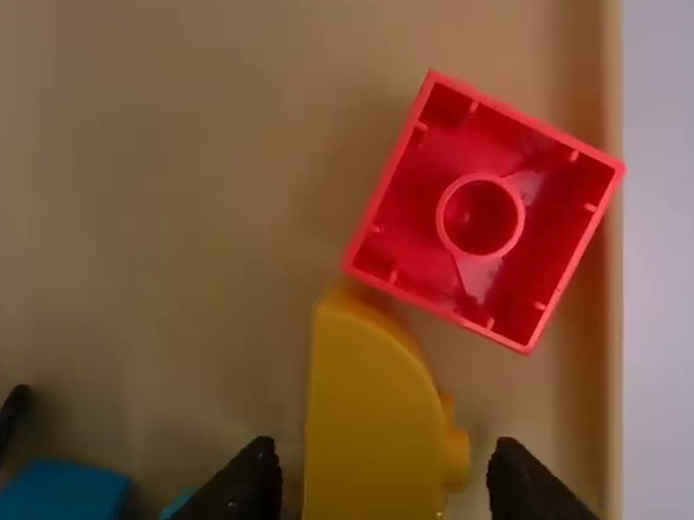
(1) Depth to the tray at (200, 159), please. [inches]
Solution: 3.9 in
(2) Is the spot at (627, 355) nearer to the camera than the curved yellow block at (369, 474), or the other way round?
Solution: the curved yellow block at (369, 474)
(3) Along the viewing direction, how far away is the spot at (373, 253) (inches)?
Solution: 3.3 in
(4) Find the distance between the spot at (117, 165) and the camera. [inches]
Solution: 4.0 in
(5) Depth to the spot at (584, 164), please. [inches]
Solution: 3.0 in
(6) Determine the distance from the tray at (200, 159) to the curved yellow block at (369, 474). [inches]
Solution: 2.6 in
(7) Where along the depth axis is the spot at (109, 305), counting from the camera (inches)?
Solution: 4.1 in
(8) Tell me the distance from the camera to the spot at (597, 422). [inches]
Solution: 3.9 in
